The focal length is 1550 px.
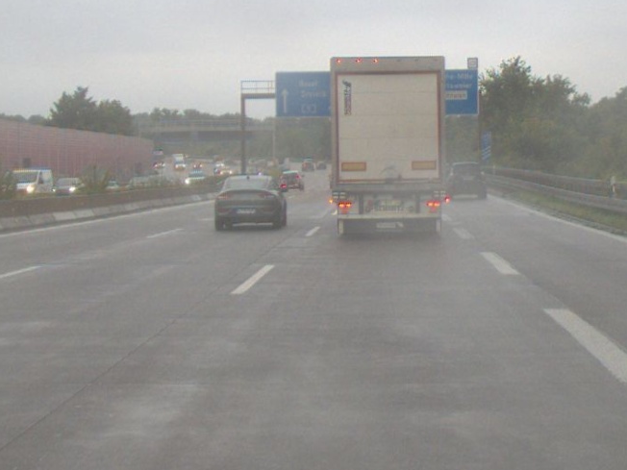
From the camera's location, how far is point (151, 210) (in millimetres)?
65779

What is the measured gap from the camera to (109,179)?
61988mm

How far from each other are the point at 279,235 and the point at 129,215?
84.1ft

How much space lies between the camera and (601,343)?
1377cm

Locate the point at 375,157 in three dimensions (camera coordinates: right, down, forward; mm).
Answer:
(1376, -1646, 34167)

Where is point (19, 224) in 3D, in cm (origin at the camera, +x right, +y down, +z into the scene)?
(-848, -31, 4573)

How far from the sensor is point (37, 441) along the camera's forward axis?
356 inches

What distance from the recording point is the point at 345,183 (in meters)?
34.2

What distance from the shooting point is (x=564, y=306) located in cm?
1752

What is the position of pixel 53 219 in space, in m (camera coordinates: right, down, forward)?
(-8.30, -0.49, 50.49)

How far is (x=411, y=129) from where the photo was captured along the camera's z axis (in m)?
34.1

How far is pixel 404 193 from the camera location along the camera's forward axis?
34114mm

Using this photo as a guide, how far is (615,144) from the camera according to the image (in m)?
67.7
